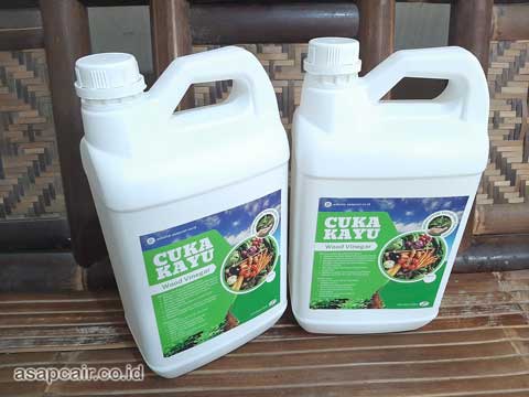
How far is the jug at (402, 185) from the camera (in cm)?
44.5
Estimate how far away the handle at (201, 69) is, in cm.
36.6
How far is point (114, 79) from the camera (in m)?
0.303
